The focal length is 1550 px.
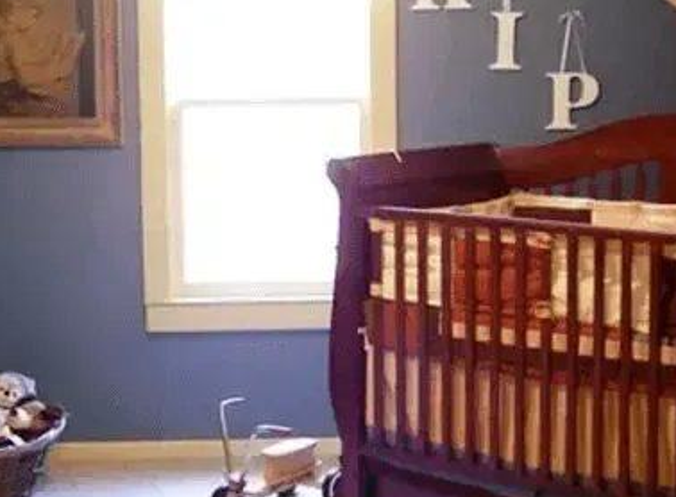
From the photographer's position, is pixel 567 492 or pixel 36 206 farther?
pixel 36 206

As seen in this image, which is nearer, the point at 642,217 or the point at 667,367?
the point at 667,367

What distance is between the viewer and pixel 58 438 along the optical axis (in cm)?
459

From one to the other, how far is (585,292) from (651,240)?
0.21 meters

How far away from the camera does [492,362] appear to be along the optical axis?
3733 millimetres

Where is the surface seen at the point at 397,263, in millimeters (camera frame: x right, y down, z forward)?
(150, 38, 3891)

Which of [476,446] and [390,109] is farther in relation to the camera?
[390,109]

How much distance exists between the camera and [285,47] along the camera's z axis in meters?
4.71

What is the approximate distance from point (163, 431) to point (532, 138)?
56.7 inches

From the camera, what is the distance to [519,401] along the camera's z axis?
12.1 ft

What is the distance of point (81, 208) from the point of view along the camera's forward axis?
4677 millimetres

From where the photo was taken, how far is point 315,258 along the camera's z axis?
476cm

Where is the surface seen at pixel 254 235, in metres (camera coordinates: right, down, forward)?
(-0.26, -0.04, 4.75)

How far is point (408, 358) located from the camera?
391 centimetres

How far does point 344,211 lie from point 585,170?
852mm

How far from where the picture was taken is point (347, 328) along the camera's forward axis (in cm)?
400

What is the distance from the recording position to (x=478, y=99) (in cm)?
470

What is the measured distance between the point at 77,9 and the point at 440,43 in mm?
1088

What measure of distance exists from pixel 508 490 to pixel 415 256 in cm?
62

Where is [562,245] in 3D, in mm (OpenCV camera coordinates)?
(520, -6, 3605)

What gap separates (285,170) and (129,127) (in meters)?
0.49
